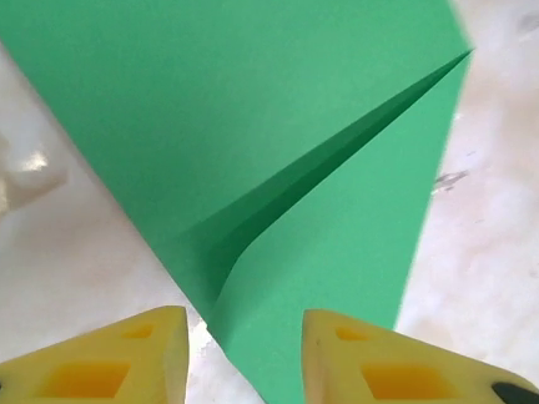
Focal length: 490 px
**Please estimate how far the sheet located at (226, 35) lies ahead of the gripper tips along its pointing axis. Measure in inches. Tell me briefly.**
I'd say 2.1 inches.

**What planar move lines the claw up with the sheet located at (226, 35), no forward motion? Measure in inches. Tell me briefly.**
The offset is 0.2 inches to the left and 1.8 inches up.

